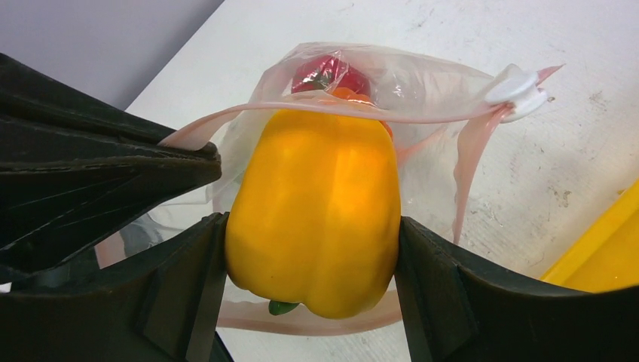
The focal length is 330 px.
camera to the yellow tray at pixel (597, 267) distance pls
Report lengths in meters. 0.264 m from the camera.
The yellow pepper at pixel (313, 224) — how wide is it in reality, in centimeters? 6.3 cm
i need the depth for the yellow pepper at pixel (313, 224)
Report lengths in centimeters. Estimated at 11.7 cm.
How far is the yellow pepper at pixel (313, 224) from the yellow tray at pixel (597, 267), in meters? 0.280 m or so.
